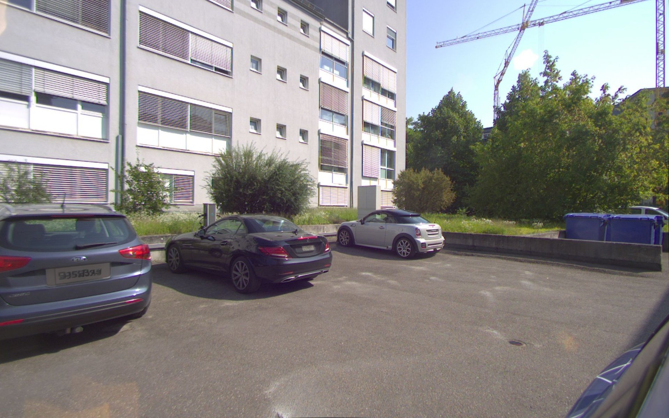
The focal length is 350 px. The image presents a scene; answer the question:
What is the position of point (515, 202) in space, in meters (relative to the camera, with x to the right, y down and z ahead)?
(9.99, -0.15, 18.66)

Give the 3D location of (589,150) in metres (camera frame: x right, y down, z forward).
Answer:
(11.77, -2.39, 15.67)

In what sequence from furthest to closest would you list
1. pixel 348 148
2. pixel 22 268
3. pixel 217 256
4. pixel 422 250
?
pixel 348 148
pixel 422 250
pixel 217 256
pixel 22 268

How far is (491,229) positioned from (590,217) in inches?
174

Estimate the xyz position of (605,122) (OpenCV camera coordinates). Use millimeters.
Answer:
(12379, -3589, 15520)

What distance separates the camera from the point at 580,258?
8929mm

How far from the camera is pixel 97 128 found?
41.7ft

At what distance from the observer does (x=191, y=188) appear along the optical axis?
50.2 feet

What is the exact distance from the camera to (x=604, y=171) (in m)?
16.5

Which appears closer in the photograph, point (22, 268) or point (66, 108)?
point (22, 268)

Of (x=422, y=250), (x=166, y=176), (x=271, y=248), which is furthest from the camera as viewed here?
(x=166, y=176)

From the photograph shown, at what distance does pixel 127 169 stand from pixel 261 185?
4.44m

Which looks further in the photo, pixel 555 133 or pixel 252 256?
pixel 555 133

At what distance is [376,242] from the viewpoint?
1088cm

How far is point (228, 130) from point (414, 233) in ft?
35.4

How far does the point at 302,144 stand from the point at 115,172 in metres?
9.83

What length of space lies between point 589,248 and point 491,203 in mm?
10199

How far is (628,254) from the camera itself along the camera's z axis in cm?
828

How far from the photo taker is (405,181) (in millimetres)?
22251

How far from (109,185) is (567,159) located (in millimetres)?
21420

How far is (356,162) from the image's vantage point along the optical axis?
2374 cm

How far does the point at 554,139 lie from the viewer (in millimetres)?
17769

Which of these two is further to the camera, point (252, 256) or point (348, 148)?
point (348, 148)
